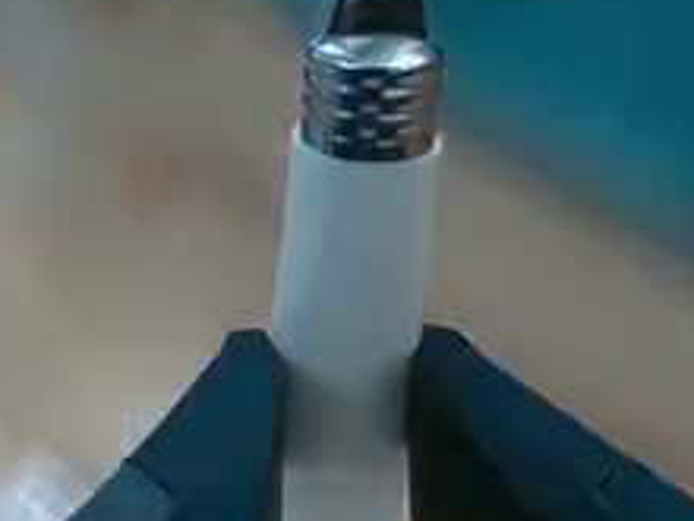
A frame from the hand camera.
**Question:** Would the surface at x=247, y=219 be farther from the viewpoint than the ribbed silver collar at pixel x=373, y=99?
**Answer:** Yes.

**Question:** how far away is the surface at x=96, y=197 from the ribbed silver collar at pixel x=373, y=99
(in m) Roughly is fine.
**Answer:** That's roughly 0.30 meters.

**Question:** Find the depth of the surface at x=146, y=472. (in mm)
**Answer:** That's 73 millimeters.

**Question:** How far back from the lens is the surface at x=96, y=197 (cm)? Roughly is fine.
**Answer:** It's 38 centimeters away.

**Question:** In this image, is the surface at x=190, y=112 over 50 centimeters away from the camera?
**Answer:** No.

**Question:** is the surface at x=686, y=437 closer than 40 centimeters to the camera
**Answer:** Yes.

